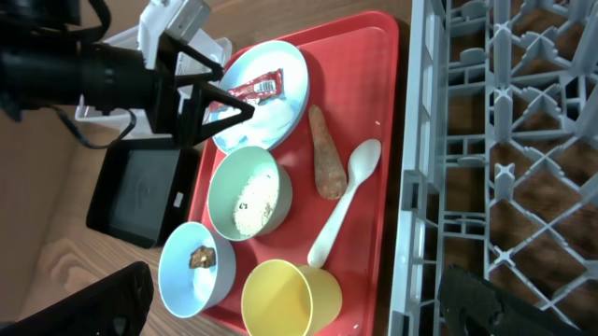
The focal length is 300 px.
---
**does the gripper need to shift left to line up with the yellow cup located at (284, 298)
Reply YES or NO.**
YES

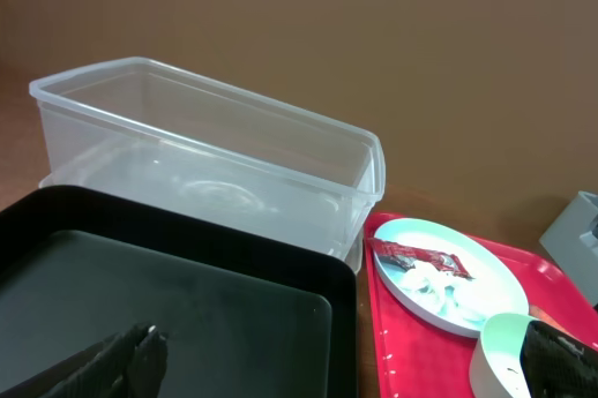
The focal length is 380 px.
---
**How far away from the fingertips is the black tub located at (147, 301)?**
0.247 metres

